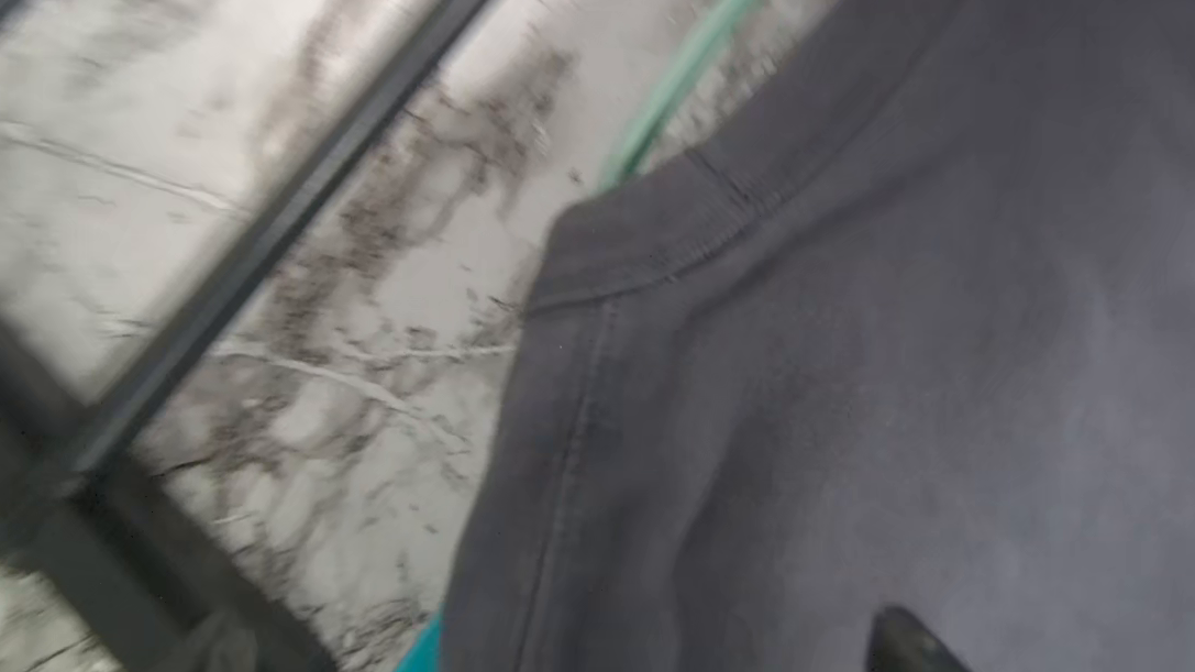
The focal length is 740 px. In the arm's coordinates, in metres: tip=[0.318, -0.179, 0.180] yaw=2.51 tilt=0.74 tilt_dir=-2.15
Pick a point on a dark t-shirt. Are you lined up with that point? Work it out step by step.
Dark t-shirt: pixel (1005, 297)
Spot straight below the gripper: (569, 522)
Error right in the picture ≈ 0.089 m
Error up in the picture ≈ 0.049 m
Picture right, in the arm's axes = (cos(yaw), sin(yaw)) = (cos(2.51), sin(2.51)) = (-0.807, 0.590)
Picture up, in the arm's axes = (-sin(yaw), cos(yaw)) = (-0.590, -0.807)
Move = error right * picture right + error up * picture up = 0.089 * (-0.807, 0.590) + 0.049 * (-0.590, -0.807) = (-0.101, 0.013) m
New position = tip + move = (0.318, -0.179) + (-0.101, 0.013) = (0.217, -0.166) m
Length of the move = sqrt((-0.101)^2 + 0.013^2) = 0.102 m
Lined up (within 0.02 m)? 0.102 >= 0.02, so no
